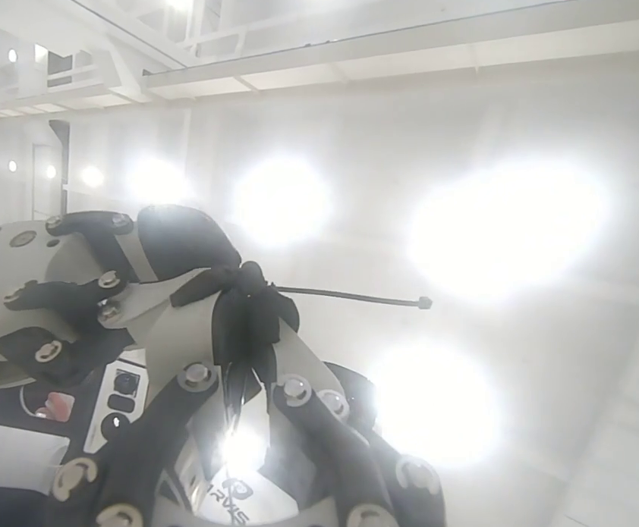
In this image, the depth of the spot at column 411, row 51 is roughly 580.3cm.
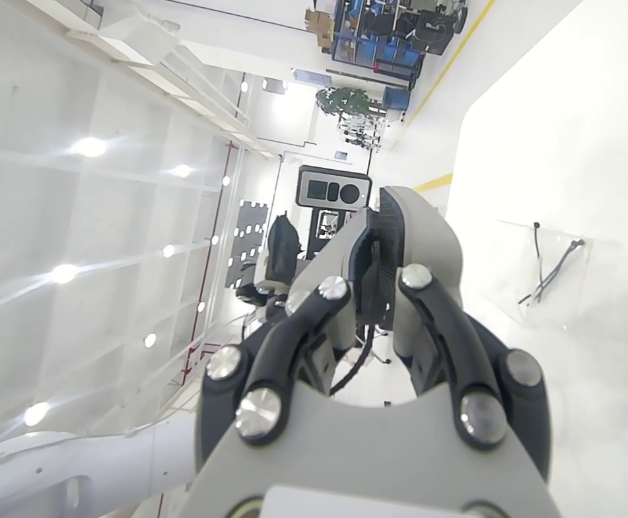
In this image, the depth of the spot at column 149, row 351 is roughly 996.4cm.
